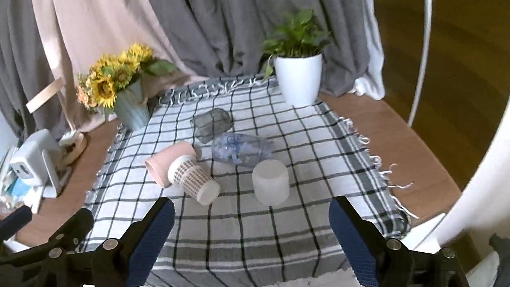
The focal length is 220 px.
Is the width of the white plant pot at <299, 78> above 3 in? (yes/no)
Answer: Yes
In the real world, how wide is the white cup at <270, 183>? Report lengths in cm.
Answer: Approx. 6 cm
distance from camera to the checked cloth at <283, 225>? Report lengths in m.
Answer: Approx. 0.34 m
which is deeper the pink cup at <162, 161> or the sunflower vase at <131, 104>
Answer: The sunflower vase
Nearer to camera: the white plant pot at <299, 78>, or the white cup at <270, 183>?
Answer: The white cup
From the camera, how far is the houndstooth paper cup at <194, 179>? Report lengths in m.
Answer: Approx. 0.39 m
